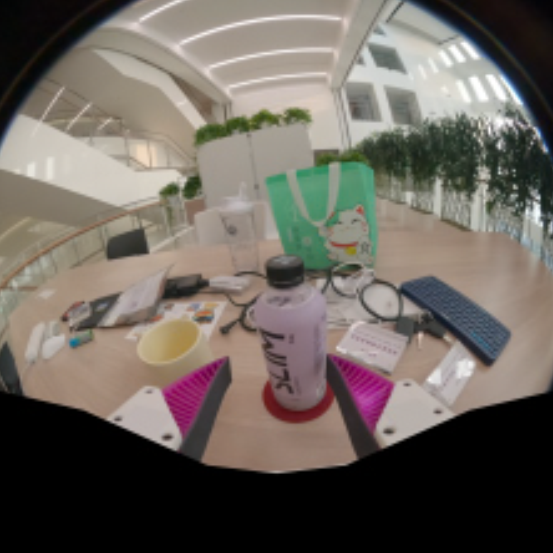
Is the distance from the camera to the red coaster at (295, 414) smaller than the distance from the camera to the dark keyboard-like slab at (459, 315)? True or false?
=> true
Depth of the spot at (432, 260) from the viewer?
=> Somewhere near 52.6 centimetres.
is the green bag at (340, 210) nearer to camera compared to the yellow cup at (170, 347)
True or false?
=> false
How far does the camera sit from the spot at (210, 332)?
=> Somewhere near 38.4 centimetres.
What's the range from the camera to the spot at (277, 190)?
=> The depth is 51.8 centimetres.
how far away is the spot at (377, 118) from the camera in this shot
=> I'd estimate 403.8 centimetres.
